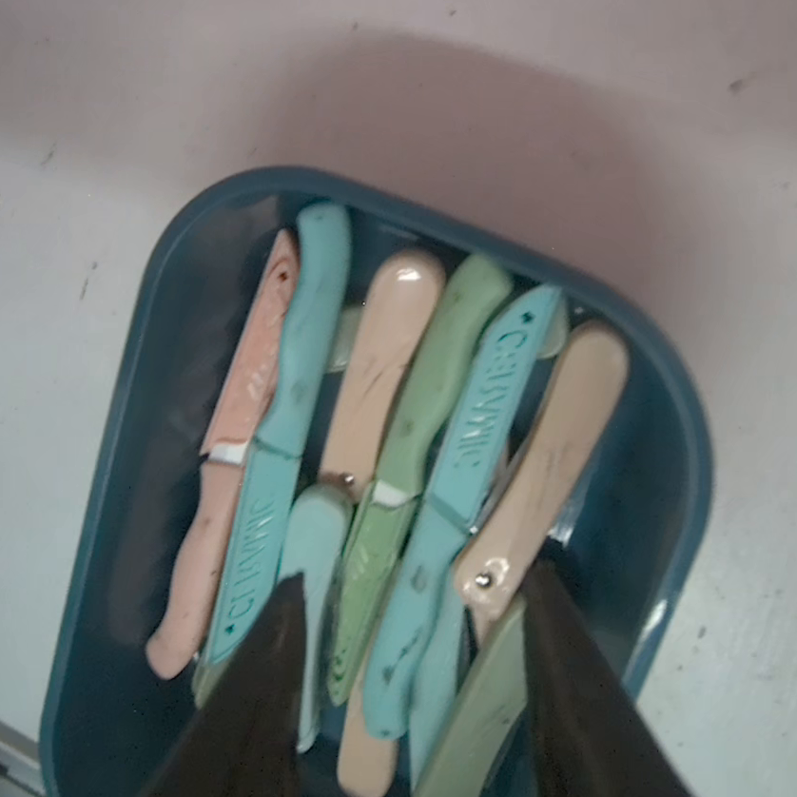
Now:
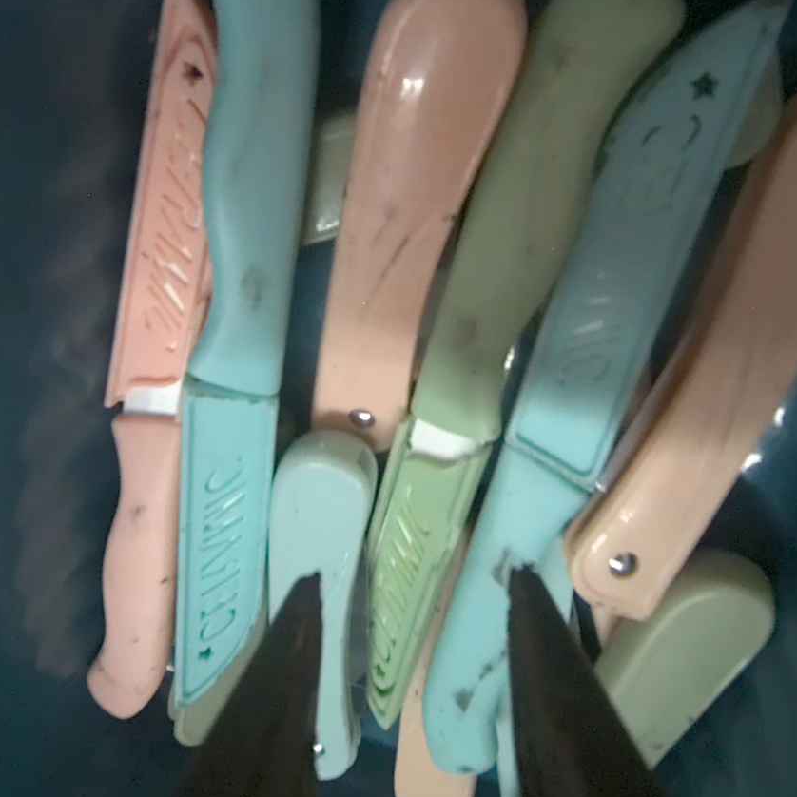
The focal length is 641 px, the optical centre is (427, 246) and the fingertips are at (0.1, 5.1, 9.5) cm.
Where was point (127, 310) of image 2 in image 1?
[225, 397]
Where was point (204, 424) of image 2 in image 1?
[257, 469]
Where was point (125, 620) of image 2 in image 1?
[182, 599]
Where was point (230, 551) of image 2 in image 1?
[257, 556]
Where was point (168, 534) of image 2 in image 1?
[222, 540]
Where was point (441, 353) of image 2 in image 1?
[394, 440]
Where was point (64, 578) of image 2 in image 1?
[148, 566]
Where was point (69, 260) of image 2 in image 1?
[198, 366]
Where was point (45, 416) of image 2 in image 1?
[159, 458]
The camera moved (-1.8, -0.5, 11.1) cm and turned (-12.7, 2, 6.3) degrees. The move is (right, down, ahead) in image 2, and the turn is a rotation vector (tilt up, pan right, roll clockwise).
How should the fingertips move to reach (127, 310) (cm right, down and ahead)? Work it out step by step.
Same point in image 1: (225, 397)
Lens distortion: small
With the camera's turn undone = (225, 397) rotated by (12.7, -2, -6.3) degrees = (216, 275)
Parallax in x = 216 - 127 = 89 px
Pixels from centre = 216 - 427 = -211 px
Depth = (focal length × move right - pixels from centre × move ahead) / parallax = (641 × (-1.8) - (-211) × 11.1) / 89 = (-1153.8 - (-2342.1)) / 89 = 1188.3 / 89 = 13.4 cm
Right of the camera = (x - centre x) × depth / focal length = (127 - 427) × 13.4 / 641 = -6.3 cm
Down from the camera = (y - centre y) × depth / focal length = (310 - 246) × 13.4 / 641 = 1.3 cm
Offset = (right, down, depth) - fingertips = (-6.3, 1.3, 13.4) - (0.1, 5.1, 9.5) = (-6.4, -3.8, 3.9) cm
Between the fingers? no
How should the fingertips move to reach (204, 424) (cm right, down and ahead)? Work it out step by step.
Same point in image 1: (257, 469)
Lens distortion: small, but non-square pixels can throw off triangulation
Estimated depth ≈ 13.3 cm
Right of the camera ≈ -4.6 cm
Down from the camera ≈ 3.5 cm
Offset = (right, down, depth) - fingertips = (-4.6, 3.5, 13.3) - (0.1, 5.1, 9.5) = (-4.7, -1.6, 3.8) cm
Between the fingers? no
